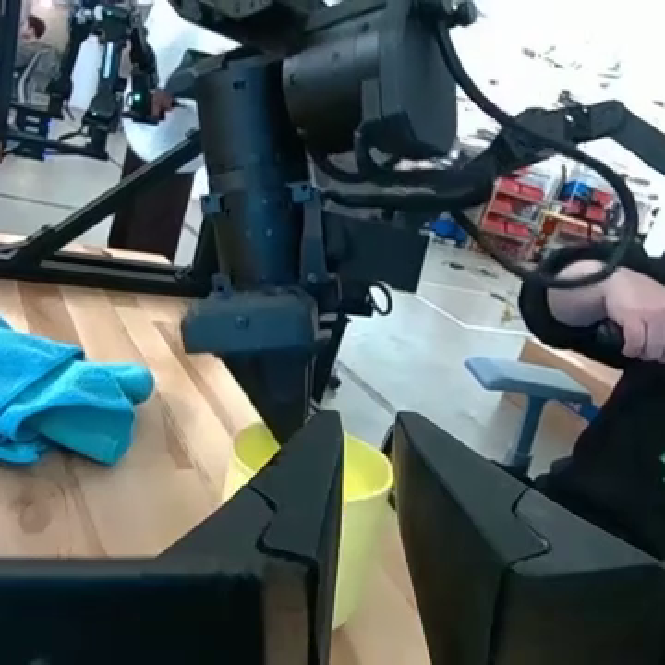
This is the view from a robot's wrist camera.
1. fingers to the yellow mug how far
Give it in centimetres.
Distance is 23.1 cm.
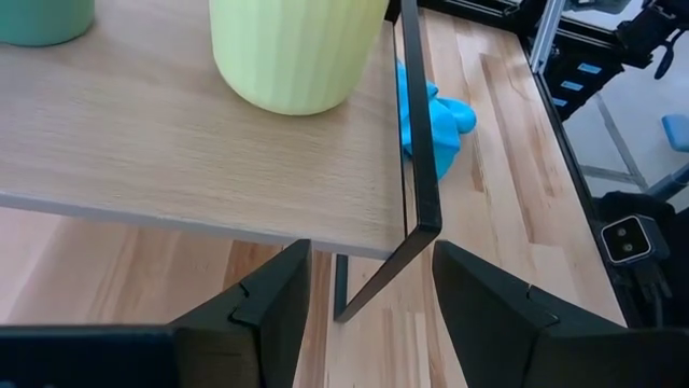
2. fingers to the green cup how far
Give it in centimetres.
Distance is 20.5 cm.
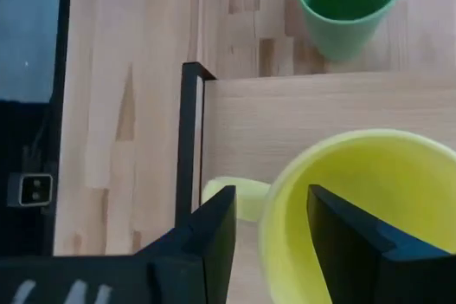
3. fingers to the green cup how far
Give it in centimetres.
Distance is 29.7 cm.
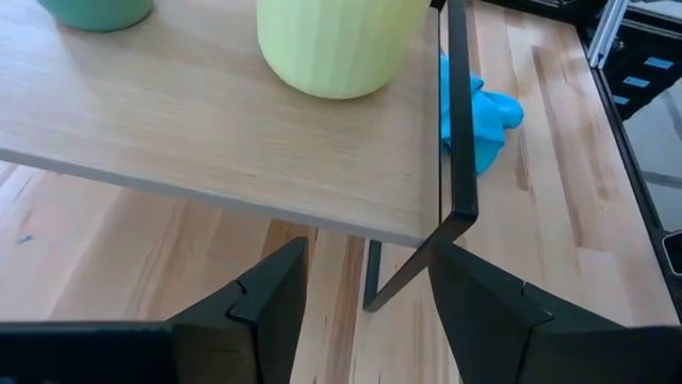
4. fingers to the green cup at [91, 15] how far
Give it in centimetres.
Distance is 19.8 cm.
